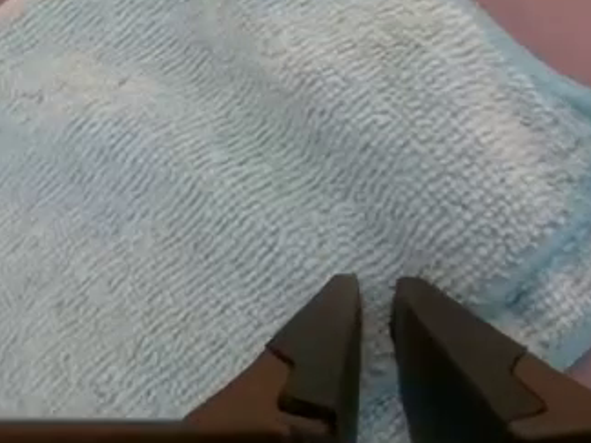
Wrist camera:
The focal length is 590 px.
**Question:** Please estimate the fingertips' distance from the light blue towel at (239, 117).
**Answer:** About 5.2 cm

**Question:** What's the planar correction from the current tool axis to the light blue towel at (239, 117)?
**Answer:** 2.8 cm left, 2.7 cm up

